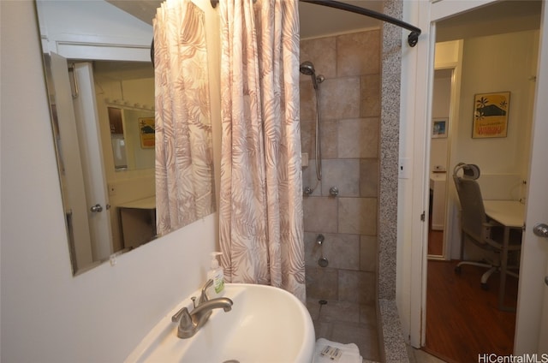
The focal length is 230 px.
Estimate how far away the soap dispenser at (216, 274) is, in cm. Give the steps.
Opposite edges: (214, 251), (216, 297)
Physical size ≈ 19.0 cm
Apparent size = sqrt((216 - 214)^2 + (297 - 251)^2) = 46 px
Depth = focal length * physical size / apparent size = 230 * 19.0 / 46 = 95.0 cm
